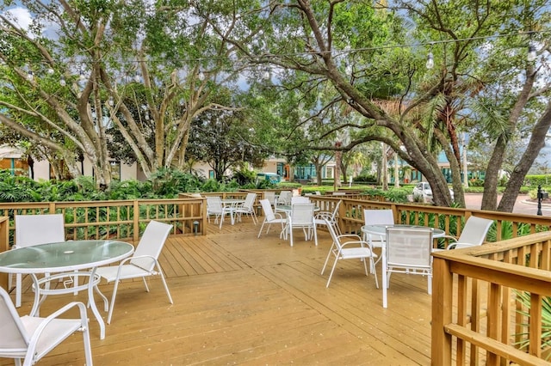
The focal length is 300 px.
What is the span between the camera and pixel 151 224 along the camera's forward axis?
3598 millimetres

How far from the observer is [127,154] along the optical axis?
667 inches

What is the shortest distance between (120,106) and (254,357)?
1112 centimetres

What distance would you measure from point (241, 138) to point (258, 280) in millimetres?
13443

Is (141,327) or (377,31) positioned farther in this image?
(377,31)

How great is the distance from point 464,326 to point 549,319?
634mm

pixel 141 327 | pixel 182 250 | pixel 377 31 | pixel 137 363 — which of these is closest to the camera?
pixel 137 363

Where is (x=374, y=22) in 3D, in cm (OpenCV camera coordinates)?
(226, -366, 689)

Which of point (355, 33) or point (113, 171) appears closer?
point (355, 33)

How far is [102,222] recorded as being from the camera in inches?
233

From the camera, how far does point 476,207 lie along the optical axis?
1472 centimetres

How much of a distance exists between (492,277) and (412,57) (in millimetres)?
7583

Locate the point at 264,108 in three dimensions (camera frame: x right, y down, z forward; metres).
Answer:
(-0.45, -3.11, 12.66)

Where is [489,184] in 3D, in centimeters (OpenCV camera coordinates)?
(475, 3, 673)

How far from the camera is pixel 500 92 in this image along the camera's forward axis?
7.97 metres

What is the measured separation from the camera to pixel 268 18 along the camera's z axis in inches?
302

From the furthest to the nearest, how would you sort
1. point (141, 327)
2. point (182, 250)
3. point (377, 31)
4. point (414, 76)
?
point (414, 76)
point (377, 31)
point (182, 250)
point (141, 327)

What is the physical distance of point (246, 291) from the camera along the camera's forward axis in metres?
3.59

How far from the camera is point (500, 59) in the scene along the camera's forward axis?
7082 millimetres

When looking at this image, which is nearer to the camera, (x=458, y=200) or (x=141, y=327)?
(x=141, y=327)

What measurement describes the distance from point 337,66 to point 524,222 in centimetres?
645

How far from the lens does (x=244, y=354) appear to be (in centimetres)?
231

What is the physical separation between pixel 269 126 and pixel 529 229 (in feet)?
29.1
